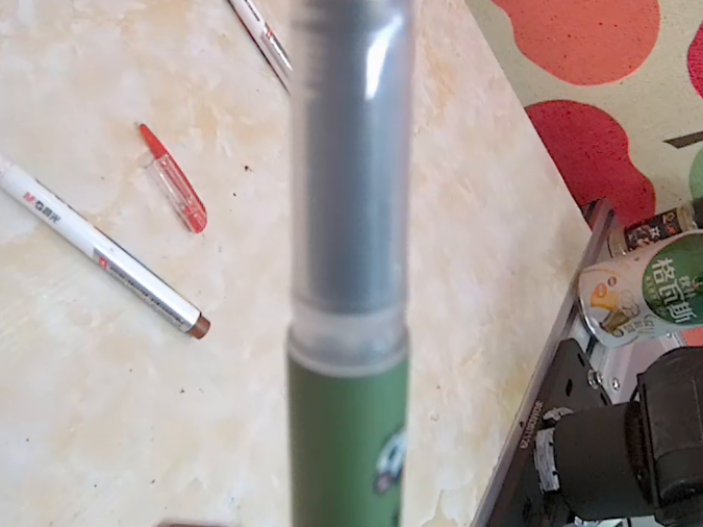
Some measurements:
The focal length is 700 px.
Question: What's the straight distance from the point at x=453, y=1 over to the point at x=20, y=235 (cm)?
Answer: About 43.7 cm.

Question: Checking: how far is the point at x=337, y=494 from the point at x=631, y=497 (cm)?
Answer: Close to 40.6 cm.

Question: Which has more distance from the camera: the point at x=453, y=1 or the point at x=20, y=235?
Answer: Farther: the point at x=453, y=1

Question: Depth difference? the point at x=664, y=109 vs. the point at x=631, y=497. In cm, please.
Answer: 21.3 cm.

Question: how much further back is the point at x=175, y=33 compared to the point at x=337, y=494
In cm, please.
Answer: The gap is 28.0 cm.

Question: What is the distance between the camera and the point at x=130, y=422 (cm)?
Answer: Roughly 27.6 cm from the viewpoint.

